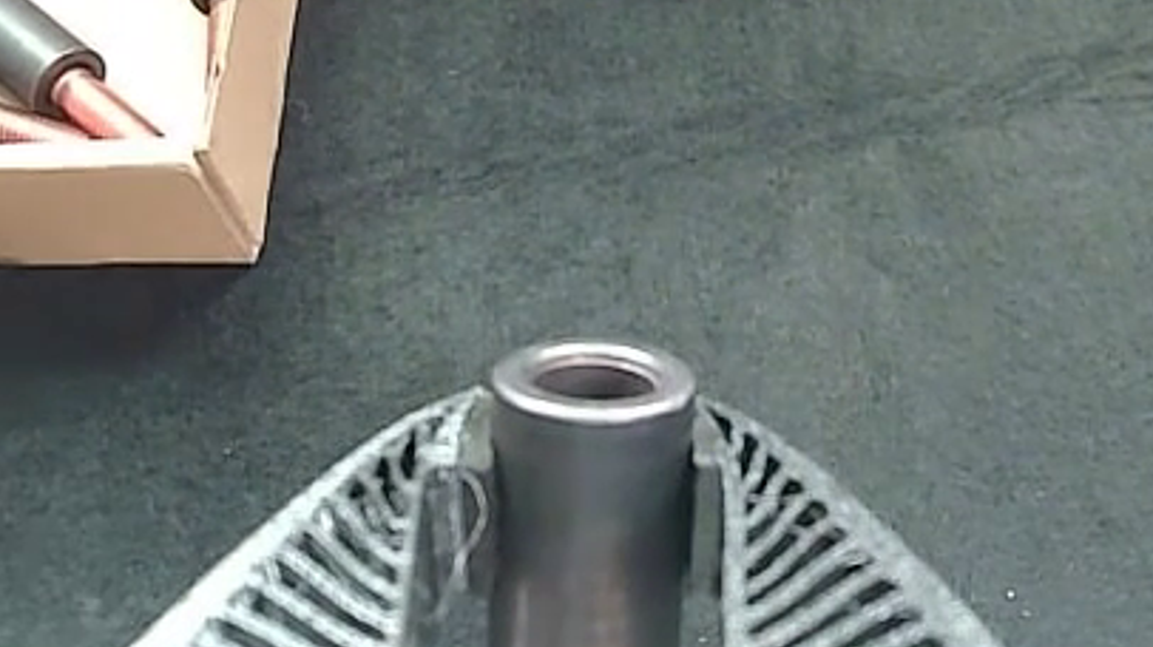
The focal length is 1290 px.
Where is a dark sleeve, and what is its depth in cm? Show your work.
Location: (589, 580)
Opposite edges: (495, 554), (688, 554)
Span in the image = 688 - 495 = 193 px
Physical span ~ 1.8 cm
Depth = focal length * physical span / span in the image = 1290 * 1.8 / 193 = 12.0 cm
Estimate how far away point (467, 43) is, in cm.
29.7
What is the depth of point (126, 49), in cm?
29.0
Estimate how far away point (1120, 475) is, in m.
0.242
